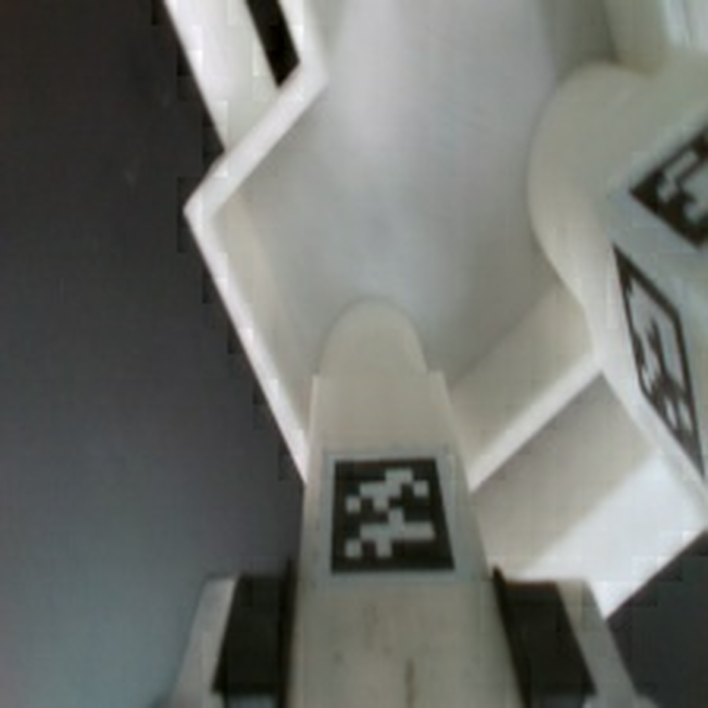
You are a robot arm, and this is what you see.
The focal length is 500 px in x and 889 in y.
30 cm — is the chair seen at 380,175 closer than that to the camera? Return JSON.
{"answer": true}
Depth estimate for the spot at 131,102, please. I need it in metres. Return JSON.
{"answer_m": 0.131}
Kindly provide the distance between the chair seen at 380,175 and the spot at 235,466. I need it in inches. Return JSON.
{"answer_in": 2.6}
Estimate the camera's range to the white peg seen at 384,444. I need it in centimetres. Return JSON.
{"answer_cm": 8.7}
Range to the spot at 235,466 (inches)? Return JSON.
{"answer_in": 6.1}
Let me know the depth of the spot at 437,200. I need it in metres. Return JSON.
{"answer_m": 0.139}
